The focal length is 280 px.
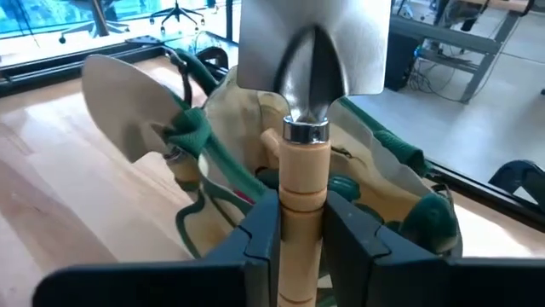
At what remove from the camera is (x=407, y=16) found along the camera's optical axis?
108.48 inches

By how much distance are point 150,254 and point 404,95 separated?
272.1cm

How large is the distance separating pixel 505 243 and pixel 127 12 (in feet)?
12.185

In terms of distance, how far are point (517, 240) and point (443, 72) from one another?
313.8cm

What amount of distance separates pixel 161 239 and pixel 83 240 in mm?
70

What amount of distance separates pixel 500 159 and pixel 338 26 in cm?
241.7

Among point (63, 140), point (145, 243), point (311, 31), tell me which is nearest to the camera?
point (311, 31)

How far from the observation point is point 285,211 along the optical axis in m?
0.093

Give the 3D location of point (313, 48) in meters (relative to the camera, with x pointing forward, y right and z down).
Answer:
(0.084, 0.011, -0.032)

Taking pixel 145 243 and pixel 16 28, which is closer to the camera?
pixel 145 243

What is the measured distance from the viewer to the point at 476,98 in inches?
105.14

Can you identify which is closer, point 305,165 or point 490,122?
point 305,165

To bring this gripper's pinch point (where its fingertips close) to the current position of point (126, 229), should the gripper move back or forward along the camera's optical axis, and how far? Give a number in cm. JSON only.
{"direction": "forward", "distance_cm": 16.1}

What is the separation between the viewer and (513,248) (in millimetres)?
298

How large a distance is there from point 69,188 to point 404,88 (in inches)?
113.07

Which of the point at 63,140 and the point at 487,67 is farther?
the point at 487,67

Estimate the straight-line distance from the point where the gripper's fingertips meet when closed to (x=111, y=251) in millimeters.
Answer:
227

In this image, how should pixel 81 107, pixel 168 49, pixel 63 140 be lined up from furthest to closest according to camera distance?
pixel 168 49 → pixel 81 107 → pixel 63 140

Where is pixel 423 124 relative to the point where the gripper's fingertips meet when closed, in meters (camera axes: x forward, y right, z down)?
(2.082, 1.148, -0.246)

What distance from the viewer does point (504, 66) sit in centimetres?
338.8

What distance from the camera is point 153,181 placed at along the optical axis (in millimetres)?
323

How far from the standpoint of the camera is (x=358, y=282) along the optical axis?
0.066 m

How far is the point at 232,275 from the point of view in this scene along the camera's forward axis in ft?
0.116

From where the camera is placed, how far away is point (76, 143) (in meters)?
0.360

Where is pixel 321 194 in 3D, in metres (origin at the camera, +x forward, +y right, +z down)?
(0.092, 0.015, 0.014)

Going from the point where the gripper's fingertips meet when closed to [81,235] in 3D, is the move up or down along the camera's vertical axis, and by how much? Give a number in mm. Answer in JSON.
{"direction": "down", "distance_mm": 59}

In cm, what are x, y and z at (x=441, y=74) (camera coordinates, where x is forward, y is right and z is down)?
(288.1, 171.6, -82.7)
